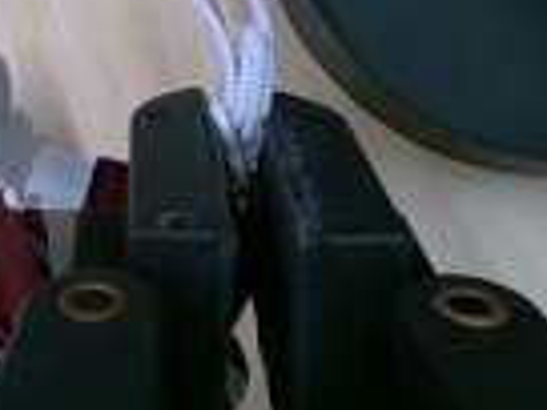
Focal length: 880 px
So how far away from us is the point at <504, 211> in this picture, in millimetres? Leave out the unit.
242
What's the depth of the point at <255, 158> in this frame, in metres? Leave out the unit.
0.100
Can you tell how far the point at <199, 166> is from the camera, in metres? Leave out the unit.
0.088
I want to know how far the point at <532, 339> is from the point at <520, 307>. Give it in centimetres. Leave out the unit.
0.5
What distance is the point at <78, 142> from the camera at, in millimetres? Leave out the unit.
229
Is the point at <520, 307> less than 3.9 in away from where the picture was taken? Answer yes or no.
yes
